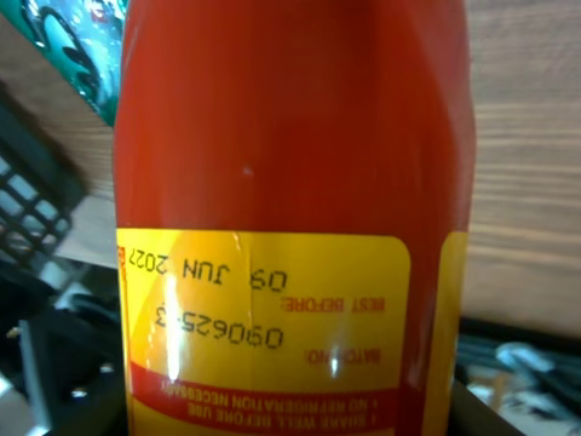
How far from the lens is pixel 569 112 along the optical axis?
0.193 meters

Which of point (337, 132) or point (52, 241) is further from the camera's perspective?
point (52, 241)

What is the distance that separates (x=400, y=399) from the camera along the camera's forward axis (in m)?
0.061

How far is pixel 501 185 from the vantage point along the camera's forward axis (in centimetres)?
24.0

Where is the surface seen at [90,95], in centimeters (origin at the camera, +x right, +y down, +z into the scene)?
(-15.4, -9.4, 29.8)

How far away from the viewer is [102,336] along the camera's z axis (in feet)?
0.874

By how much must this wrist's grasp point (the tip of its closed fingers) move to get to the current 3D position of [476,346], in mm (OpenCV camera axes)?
(166, 80, 253)

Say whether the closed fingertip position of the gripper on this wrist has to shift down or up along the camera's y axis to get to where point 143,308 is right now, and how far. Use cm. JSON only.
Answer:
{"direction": "up", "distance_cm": 2.0}

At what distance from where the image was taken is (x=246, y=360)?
0.187ft

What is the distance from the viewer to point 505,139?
0.710ft

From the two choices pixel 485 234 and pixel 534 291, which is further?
pixel 534 291

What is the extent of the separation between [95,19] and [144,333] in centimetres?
24.6

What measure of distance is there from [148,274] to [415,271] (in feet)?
0.138

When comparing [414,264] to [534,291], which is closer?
[414,264]

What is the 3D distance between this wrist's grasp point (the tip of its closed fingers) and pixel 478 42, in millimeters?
173

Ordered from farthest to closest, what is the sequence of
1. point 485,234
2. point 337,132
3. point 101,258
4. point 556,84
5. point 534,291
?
point 101,258
point 534,291
point 485,234
point 556,84
point 337,132

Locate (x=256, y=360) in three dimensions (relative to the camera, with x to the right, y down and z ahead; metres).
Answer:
(-0.005, 0.021, 0.057)

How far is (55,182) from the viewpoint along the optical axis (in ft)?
1.406

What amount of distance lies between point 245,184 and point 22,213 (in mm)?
437

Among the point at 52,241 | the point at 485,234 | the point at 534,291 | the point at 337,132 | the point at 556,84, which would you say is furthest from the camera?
the point at 52,241

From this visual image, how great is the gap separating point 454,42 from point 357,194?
34 mm

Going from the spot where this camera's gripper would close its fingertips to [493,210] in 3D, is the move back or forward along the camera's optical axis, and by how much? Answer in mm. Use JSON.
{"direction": "forward", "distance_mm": 162}

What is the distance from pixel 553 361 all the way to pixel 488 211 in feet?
0.540

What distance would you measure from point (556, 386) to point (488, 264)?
134mm

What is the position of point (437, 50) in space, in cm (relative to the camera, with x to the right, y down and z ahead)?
(2.4, -2.7, 6.3)

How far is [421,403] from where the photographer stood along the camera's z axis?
0.064 m

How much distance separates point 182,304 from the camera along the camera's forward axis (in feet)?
0.195
